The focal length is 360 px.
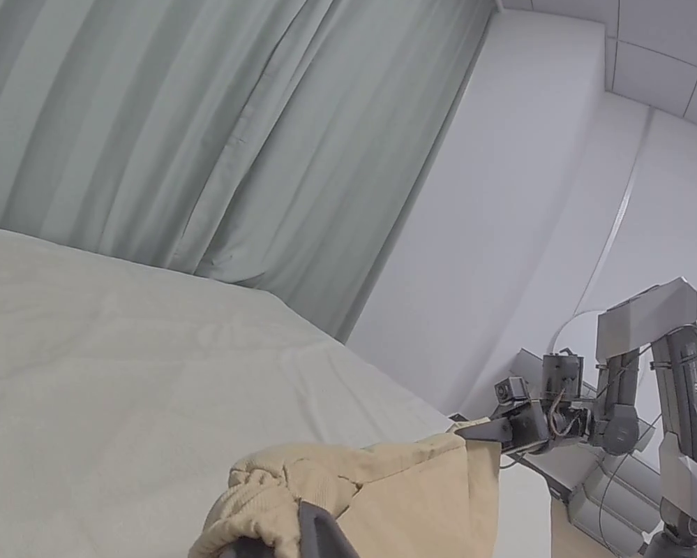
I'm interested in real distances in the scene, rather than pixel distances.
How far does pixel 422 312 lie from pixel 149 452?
205.0cm

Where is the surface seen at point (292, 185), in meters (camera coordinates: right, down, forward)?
(-0.239, -0.418, 1.582)

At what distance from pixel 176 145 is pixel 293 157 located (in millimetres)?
530

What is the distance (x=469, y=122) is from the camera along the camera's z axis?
2.33 meters

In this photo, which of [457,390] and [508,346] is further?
[508,346]

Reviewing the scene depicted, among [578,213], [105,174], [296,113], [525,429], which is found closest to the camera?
[525,429]

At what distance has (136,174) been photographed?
3.474ft

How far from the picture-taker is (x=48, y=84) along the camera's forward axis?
28.94 inches

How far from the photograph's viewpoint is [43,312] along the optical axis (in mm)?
509

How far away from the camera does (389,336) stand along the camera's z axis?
2.33m

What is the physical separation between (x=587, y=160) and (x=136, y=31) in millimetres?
2940

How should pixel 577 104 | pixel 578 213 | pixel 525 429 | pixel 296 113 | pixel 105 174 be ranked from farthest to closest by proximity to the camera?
pixel 578 213 → pixel 577 104 → pixel 296 113 → pixel 105 174 → pixel 525 429

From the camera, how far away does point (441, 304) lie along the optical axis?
2265mm

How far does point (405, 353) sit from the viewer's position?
7.505 feet

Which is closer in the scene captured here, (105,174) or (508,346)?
(105,174)

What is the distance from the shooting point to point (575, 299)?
2.43m

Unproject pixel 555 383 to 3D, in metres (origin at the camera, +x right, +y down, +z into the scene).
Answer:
(0.270, 0.126, 0.432)

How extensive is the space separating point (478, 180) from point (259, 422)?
2148mm

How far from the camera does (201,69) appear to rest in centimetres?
108.6

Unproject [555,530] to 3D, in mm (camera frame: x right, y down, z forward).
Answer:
(1272, 1390, 1692)

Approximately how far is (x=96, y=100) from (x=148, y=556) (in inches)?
45.26

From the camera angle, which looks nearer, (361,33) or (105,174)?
(105,174)

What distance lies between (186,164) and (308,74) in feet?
2.09
